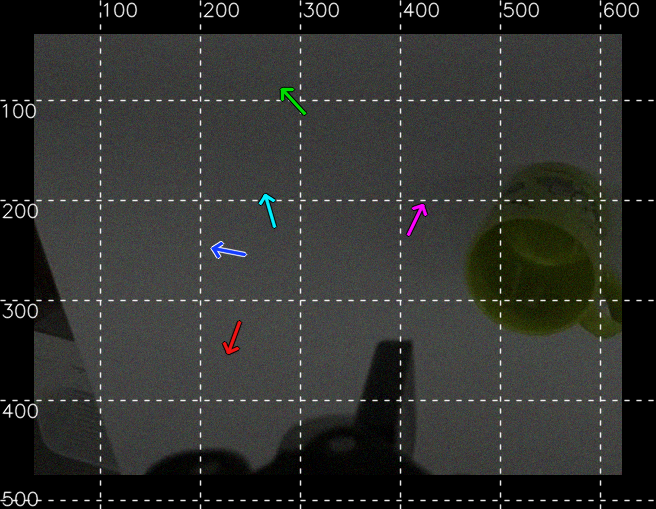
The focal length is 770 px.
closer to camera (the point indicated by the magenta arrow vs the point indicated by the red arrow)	the point indicated by the magenta arrow
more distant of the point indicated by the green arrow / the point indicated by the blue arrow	the point indicated by the blue arrow
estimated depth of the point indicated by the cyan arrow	64 cm
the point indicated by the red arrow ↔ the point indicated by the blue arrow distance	11 cm
